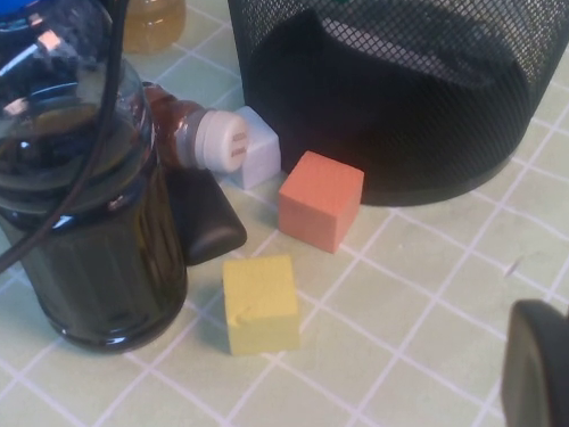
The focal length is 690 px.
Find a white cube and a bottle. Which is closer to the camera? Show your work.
White cube: pixel (262, 166), depth ≈ 39.9 cm
Bottle: pixel (26, 44), depth ≈ 22.2 cm
Comparison: 22.2 < 39.9
Closer: bottle
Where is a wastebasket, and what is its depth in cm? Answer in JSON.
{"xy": [398, 58], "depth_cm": 33.0}
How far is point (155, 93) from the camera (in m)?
0.38
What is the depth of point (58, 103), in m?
0.23
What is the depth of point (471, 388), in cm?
33.5
